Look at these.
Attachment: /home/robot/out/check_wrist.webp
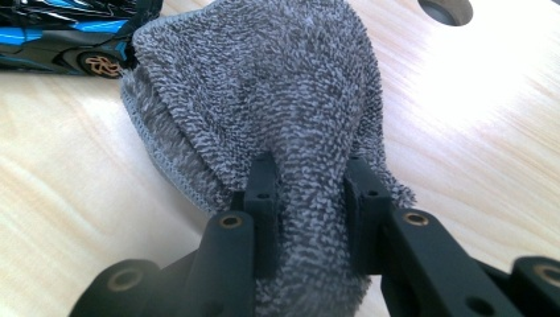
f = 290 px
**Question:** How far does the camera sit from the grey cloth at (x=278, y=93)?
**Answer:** 0.098 metres

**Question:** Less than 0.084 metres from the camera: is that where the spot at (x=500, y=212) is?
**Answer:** no

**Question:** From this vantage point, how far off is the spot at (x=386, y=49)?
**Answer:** 0.205 metres

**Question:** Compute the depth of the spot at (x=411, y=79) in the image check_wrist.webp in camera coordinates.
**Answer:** 0.198 metres

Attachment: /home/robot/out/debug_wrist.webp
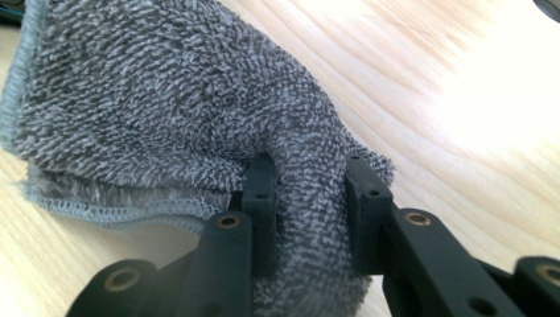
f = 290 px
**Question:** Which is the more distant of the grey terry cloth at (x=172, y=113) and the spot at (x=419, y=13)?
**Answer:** the spot at (x=419, y=13)

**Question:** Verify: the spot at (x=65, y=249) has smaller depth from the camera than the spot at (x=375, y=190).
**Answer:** no

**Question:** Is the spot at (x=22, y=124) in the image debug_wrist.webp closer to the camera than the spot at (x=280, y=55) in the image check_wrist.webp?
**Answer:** yes

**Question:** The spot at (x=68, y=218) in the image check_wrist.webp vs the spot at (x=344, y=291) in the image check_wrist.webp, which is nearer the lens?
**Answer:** the spot at (x=344, y=291) in the image check_wrist.webp

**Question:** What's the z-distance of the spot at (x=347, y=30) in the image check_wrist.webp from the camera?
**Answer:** 0.115 metres

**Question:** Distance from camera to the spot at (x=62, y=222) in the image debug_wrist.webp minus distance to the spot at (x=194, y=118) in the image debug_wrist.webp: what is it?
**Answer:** 0.032 metres

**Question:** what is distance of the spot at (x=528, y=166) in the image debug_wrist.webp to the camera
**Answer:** 0.145 metres

